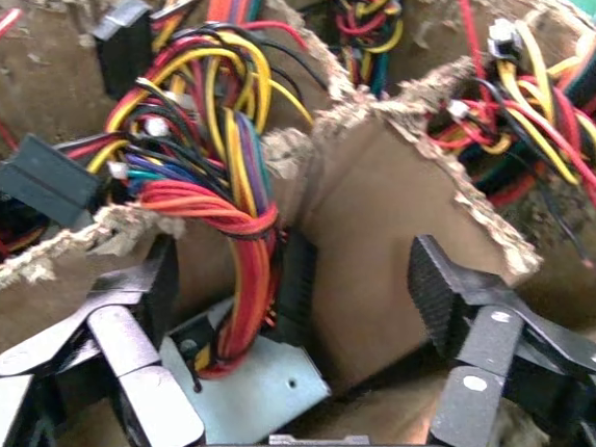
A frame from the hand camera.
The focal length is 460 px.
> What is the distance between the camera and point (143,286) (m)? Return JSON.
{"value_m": 0.117}
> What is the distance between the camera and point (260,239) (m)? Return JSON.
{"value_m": 0.154}
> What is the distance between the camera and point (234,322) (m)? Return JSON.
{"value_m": 0.187}
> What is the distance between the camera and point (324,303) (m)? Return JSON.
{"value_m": 0.225}
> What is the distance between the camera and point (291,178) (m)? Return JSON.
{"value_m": 0.162}
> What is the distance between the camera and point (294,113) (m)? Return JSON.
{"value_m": 0.170}
